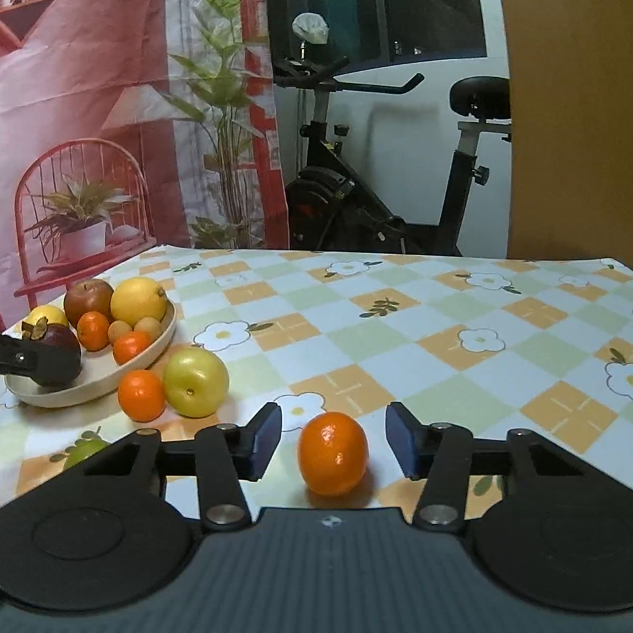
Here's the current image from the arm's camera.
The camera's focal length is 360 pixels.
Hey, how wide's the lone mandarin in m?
Looks like 0.034 meters.
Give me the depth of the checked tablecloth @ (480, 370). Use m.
Maybe 0.252 meters.
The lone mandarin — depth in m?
Depth: 0.160 meters.
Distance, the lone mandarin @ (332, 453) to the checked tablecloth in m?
Roughly 0.145 meters.
